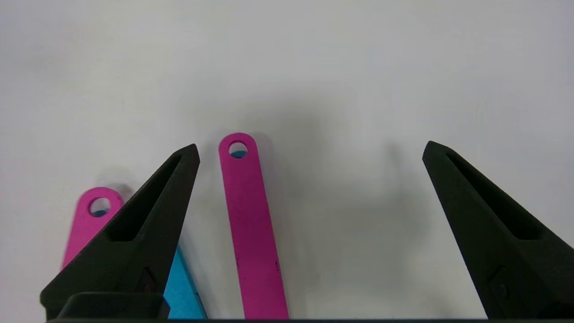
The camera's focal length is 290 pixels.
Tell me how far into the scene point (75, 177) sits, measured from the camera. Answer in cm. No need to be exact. Point (75, 177) sits about 15 centimeters away.
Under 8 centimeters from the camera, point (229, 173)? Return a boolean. false
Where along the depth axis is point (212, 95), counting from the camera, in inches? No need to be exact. 7 inches or so.
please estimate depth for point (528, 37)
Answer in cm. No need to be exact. 21 centimeters from the camera.
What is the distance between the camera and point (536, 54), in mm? The camera is 206 millimeters from point (536, 54).
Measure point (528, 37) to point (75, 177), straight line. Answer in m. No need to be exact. Roughly 0.31 meters in a straight line.
